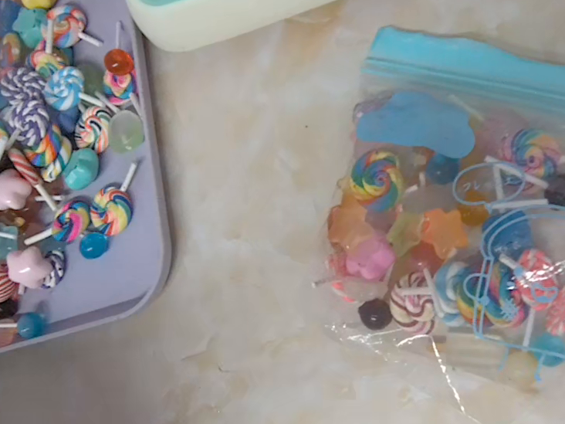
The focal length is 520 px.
How much farther into the scene does pixel (113, 416) lie than pixel (262, 407)? Use metres. Answer: Taking pixel (262, 407) as the reference, pixel (113, 416) is farther away by 0.042 m.
What distance is pixel (82, 182) from the camera at? Use metres. Answer: In camera coordinates, pixel (82, 182) has a depth of 0.334 m.
How far away does pixel (201, 320) sit from the point where this was shot? Use metres. Answer: Pixel (201, 320) lies at roughly 0.295 m from the camera.
What's the camera's distance to pixel (33, 264)? Use metres. Answer: From the viewpoint of this photo, pixel (33, 264) is 0.331 m away.
Determine the distance from pixel (262, 407) to pixel (113, 416). Use metres. Answer: The distance separating pixel (262, 407) and pixel (113, 416) is roughly 0.099 m.
Tell me the distance from the viewpoint to pixel (207, 232). Use metres. Answer: Pixel (207, 232) sits 0.304 m from the camera.
Give me the range from the camera to pixel (256, 32). Use metres. Answer: Relative to the camera, pixel (256, 32) sits at a depth of 0.313 m.
